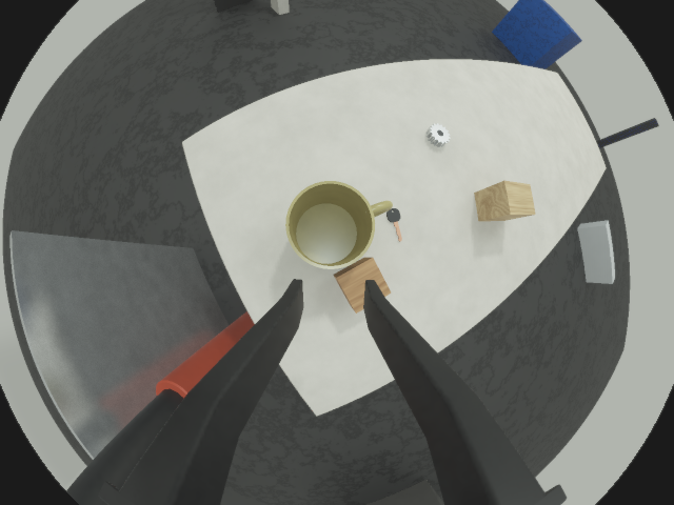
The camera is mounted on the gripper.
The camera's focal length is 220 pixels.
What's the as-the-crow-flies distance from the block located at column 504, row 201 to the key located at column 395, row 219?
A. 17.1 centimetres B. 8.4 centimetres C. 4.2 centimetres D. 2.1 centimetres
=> A
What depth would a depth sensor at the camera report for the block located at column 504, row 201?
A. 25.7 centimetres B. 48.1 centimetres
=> A
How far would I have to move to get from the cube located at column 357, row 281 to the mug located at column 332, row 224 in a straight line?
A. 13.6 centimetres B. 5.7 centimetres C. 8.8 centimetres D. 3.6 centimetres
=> C
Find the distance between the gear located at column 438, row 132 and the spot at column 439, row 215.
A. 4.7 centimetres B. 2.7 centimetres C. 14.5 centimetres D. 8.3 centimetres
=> C
